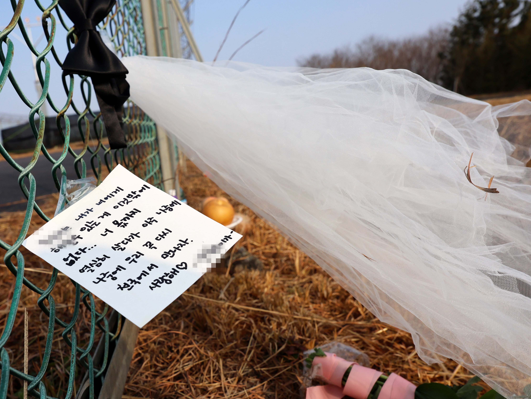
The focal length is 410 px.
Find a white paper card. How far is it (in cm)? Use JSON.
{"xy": [131, 245], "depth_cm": 31.4}
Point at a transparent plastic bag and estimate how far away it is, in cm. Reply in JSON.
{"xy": [73, 191], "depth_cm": 34.0}
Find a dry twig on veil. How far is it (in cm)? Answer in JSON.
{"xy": [470, 179], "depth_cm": 39.6}
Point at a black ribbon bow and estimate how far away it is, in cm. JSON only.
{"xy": [96, 55], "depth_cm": 38.2}
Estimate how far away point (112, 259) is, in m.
0.302
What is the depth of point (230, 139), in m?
0.442
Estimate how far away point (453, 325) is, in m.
0.334
